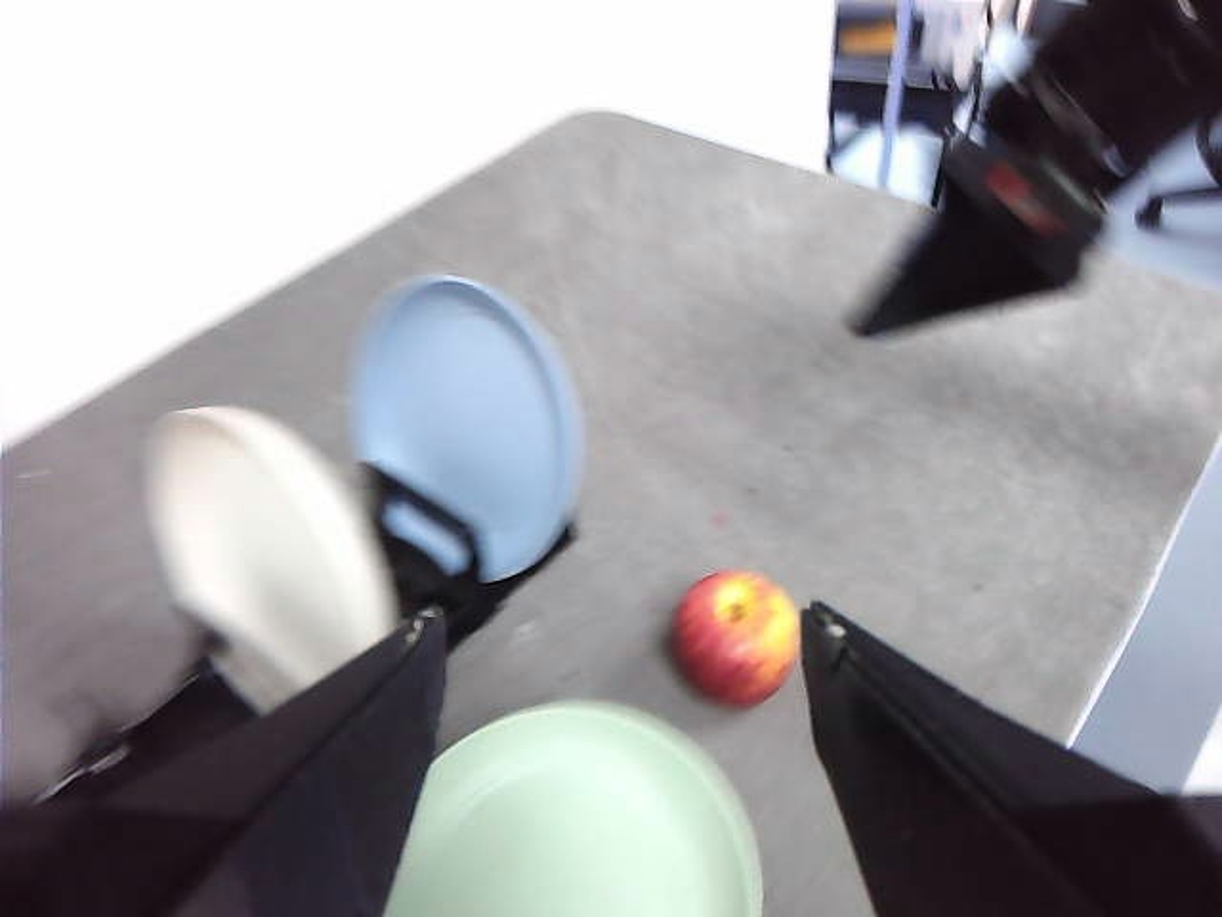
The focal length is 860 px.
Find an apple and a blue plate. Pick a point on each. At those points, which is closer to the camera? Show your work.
Apple: pixel (736, 639), depth ≈ 48.3 cm
Blue plate: pixel (464, 411), depth ≈ 57.0 cm
Depths: 48.3 < 57.0
Closer: apple
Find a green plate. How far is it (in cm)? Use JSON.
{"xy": [569, 810], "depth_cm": 48.0}
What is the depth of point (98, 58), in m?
0.659
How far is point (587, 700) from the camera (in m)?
0.530
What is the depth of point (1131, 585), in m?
0.557
